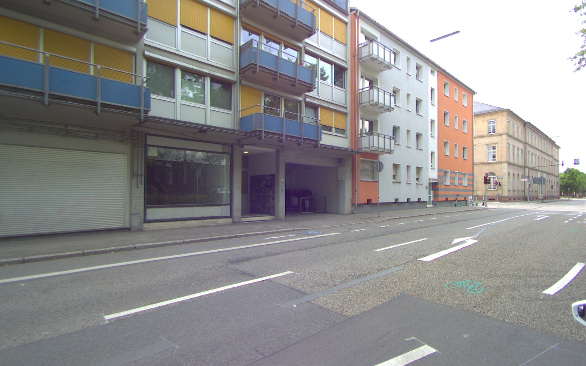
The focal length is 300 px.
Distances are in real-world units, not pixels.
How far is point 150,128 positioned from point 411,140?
19.9 meters

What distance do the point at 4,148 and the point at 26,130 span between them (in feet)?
2.36

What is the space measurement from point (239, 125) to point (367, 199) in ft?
35.3

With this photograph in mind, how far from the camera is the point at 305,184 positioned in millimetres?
21009

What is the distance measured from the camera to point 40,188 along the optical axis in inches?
347

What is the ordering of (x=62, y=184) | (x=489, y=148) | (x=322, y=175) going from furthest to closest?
(x=489, y=148) → (x=322, y=175) → (x=62, y=184)

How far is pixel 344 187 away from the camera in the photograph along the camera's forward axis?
1851 centimetres

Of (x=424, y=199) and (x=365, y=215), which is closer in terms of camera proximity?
(x=365, y=215)

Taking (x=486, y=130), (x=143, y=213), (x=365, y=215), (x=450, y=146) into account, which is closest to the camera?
(x=143, y=213)

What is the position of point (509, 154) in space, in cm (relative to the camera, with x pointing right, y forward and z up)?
(3555, 4983, 491)

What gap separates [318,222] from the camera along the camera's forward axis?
1402 centimetres

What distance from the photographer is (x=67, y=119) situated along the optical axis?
9.15 meters

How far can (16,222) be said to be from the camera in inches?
332

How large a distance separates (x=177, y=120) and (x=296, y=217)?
711 cm

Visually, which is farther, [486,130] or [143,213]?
[486,130]

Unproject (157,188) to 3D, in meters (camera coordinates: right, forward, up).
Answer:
(-9.34, 20.38, -0.24)

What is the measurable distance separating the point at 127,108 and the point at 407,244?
8.98 meters

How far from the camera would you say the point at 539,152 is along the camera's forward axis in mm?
65762

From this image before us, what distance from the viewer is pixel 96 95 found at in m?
8.49

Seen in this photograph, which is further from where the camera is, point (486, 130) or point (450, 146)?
point (486, 130)

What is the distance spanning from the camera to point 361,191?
19504 mm

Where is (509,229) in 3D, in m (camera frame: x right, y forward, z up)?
(7.94, 11.11, -1.58)

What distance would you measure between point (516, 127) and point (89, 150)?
6274cm
